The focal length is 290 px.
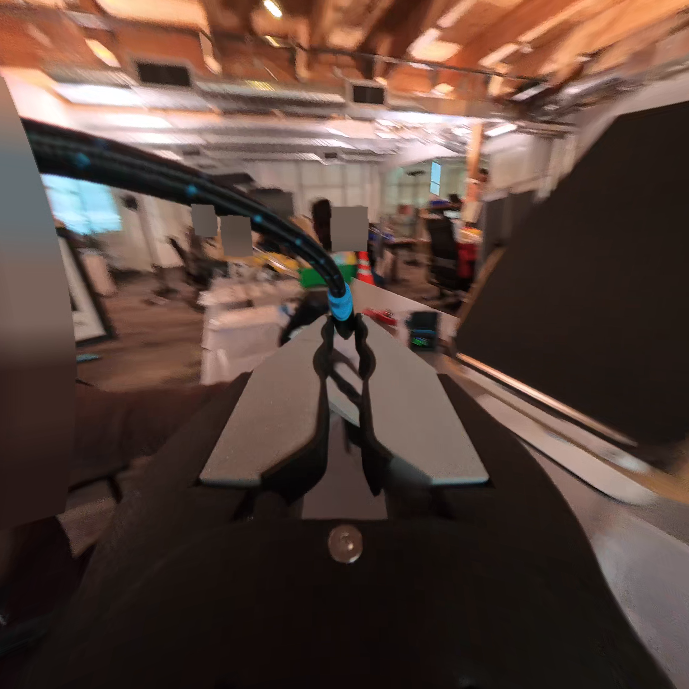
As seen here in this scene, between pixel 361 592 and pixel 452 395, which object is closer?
pixel 361 592

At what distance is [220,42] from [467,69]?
3.42m

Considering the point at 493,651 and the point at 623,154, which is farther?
the point at 623,154

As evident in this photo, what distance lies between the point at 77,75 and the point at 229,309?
168.67 inches

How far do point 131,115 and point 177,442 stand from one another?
21.148ft

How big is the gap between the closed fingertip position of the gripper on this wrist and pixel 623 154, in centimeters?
53.0

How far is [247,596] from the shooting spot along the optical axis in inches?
1.72

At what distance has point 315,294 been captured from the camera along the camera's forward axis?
0.37 metres

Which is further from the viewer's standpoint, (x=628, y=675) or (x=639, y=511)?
(x=639, y=511)

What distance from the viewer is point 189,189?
0.07 meters

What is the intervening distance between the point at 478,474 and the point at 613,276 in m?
0.41

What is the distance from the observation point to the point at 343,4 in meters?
2.94

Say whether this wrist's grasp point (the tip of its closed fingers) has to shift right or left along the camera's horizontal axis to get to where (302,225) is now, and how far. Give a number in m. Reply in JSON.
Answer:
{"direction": "left", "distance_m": 0.295}

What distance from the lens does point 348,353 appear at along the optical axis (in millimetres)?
679

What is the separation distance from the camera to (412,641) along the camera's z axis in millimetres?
40

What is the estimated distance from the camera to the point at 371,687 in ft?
0.12

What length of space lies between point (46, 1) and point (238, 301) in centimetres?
438.1

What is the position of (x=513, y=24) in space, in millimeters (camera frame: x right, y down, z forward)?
(2184, -4133, 3730)

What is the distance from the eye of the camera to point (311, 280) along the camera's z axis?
4.734 feet

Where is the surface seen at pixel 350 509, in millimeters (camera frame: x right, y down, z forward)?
(7, 194, 341)

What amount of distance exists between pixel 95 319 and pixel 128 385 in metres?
1.78

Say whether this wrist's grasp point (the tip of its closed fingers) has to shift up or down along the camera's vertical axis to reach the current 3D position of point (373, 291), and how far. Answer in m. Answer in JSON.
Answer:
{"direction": "up", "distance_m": 0.224}

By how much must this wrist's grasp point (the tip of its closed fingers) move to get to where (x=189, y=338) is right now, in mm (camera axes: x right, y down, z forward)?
(-1622, -44, 2868)

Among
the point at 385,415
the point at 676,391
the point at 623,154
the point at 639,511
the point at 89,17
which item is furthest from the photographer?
the point at 89,17

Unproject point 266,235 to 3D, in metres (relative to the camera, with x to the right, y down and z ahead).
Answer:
(-0.023, -0.032, 0.084)

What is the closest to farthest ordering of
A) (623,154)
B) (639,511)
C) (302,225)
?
1. (639,511)
2. (623,154)
3. (302,225)

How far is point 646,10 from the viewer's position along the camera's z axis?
3461 mm
